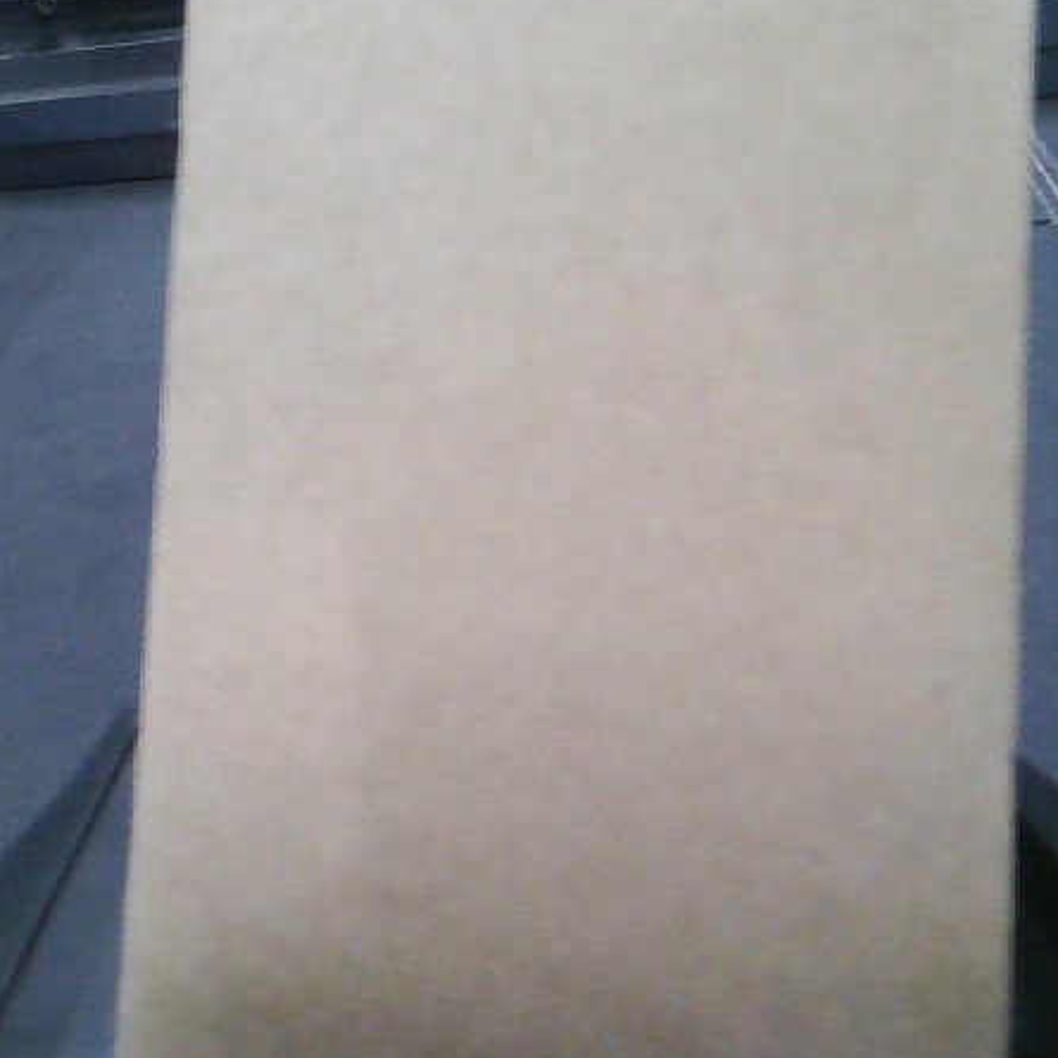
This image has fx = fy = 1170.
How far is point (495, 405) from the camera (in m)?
0.077
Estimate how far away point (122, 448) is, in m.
0.664
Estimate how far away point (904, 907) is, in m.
0.075
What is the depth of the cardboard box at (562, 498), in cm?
7.8
